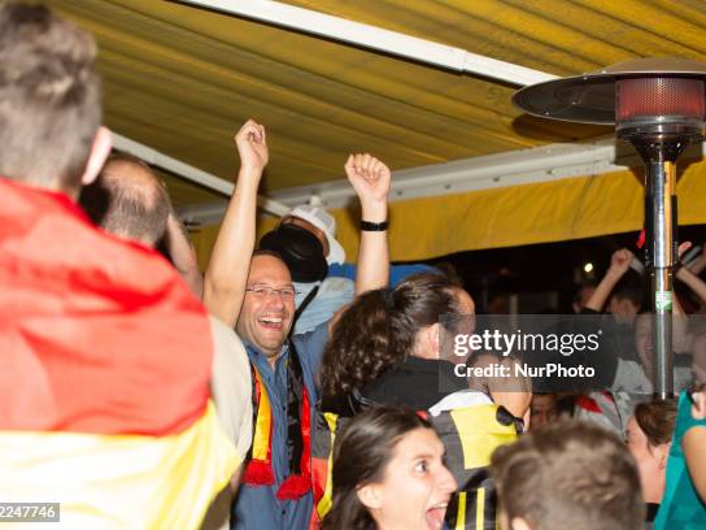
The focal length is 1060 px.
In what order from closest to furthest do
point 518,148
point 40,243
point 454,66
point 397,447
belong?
point 40,243 < point 397,447 < point 454,66 < point 518,148

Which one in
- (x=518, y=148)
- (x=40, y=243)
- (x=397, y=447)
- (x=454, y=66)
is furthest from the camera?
(x=518, y=148)

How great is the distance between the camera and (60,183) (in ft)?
4.86

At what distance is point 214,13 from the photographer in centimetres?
358

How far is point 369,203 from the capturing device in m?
3.64

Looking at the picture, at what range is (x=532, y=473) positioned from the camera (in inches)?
75.0

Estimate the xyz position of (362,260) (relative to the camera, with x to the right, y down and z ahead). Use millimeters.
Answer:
(34, -16, 3680)

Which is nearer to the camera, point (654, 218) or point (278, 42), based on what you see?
point (654, 218)

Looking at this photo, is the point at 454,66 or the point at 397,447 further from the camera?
the point at 454,66

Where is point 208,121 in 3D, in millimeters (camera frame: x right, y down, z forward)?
(-648, -643, 4775)

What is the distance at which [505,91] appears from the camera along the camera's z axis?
3882 mm

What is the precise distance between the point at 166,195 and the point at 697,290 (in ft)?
11.0

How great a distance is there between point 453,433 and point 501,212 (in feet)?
6.70

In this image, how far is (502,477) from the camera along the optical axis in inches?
78.1

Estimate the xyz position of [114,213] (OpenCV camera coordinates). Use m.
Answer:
(-0.47, -0.10, 2.12)

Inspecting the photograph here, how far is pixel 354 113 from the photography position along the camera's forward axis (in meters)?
4.38

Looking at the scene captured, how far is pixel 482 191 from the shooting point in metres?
4.86

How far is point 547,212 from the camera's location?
4.59 meters

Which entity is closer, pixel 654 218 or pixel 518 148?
pixel 654 218

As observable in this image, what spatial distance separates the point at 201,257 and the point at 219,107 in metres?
2.11

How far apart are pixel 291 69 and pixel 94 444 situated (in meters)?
2.69

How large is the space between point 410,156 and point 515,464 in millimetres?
3040

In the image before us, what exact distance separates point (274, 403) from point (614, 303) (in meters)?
2.66
